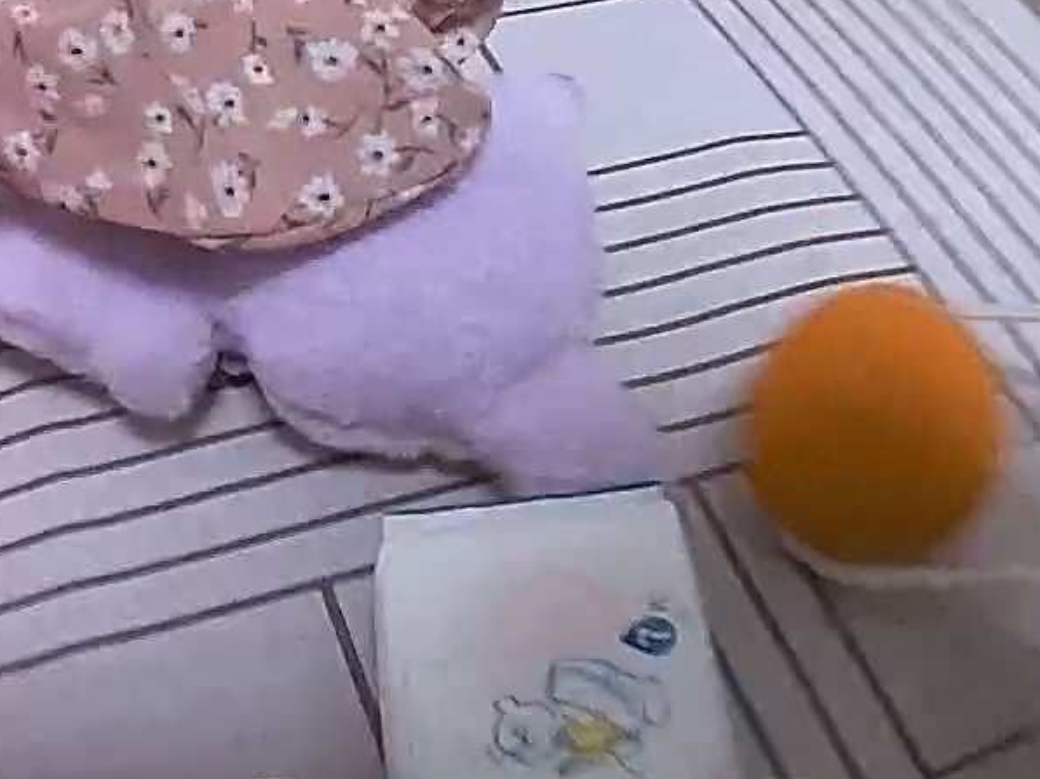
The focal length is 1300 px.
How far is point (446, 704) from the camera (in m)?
0.155
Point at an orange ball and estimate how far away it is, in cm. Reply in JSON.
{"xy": [878, 426], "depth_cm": 17.4}
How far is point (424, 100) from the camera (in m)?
0.183
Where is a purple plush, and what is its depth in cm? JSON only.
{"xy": [399, 338], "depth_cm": 18.5}
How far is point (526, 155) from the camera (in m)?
0.200
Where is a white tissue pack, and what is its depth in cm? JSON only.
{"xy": [556, 722], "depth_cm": 15.4}
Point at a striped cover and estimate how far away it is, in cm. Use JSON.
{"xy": [852, 42], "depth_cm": 29.0}
